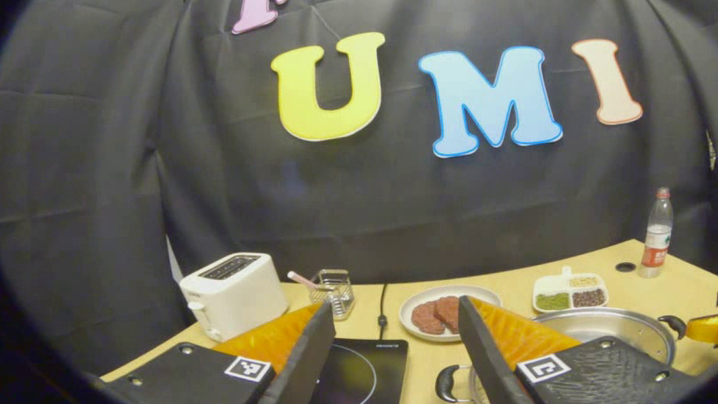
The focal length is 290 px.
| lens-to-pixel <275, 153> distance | 31.1 inches. |
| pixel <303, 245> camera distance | 32.4 inches. |
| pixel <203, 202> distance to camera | 33.7 inches. |
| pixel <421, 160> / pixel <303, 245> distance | 17.3 inches. |
